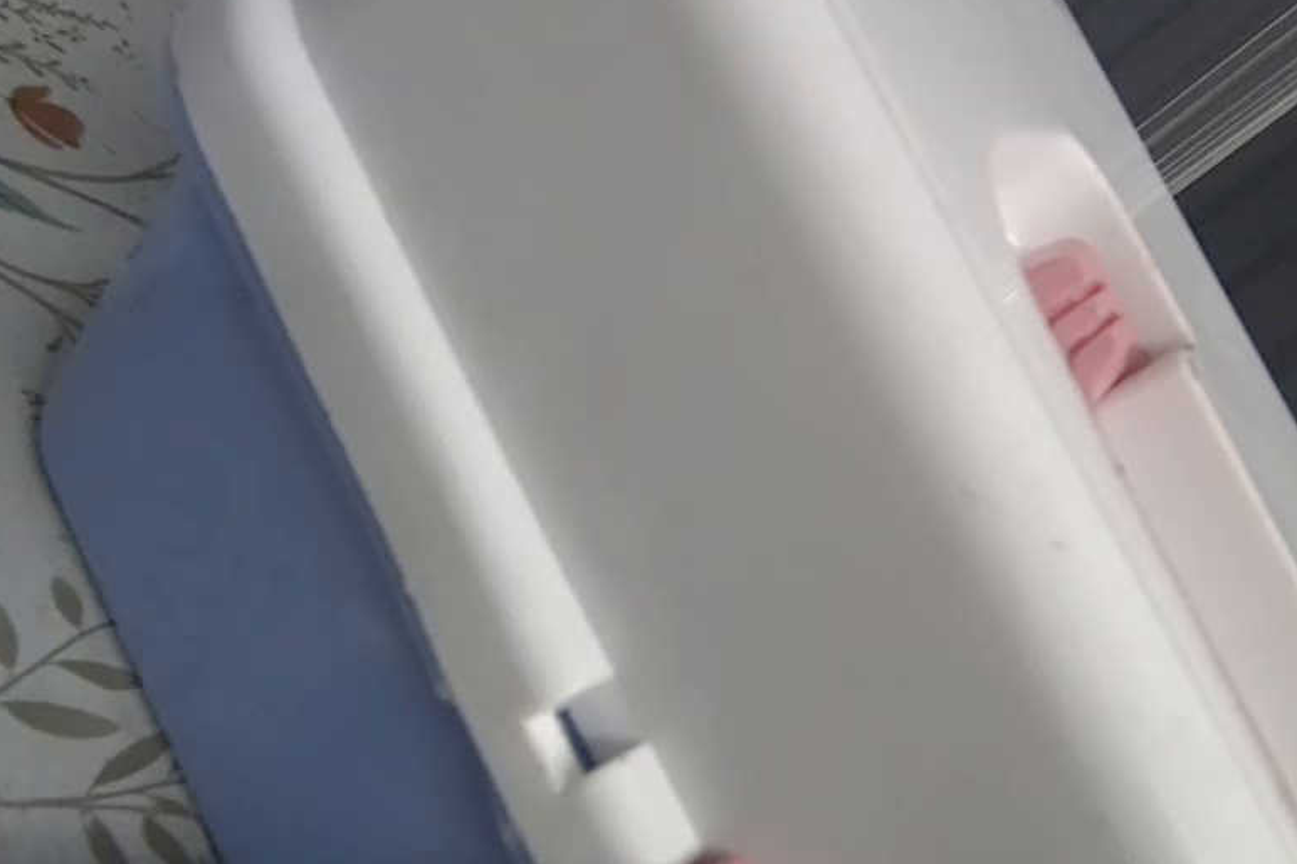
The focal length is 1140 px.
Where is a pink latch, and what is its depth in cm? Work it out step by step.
Location: (1084, 291)
Edges: (1050, 246), (1118, 383)
Apparent size = √((1118 - 1050)² + (383 - 246)²) = 153 px
Physical size ≈ 1.8 cm
Depth = focal length × physical size / apparent size = 1140 × 1.8 / 153 = 13.4 cm
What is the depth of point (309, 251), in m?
0.11
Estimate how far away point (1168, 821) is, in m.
0.09
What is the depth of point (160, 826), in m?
0.15
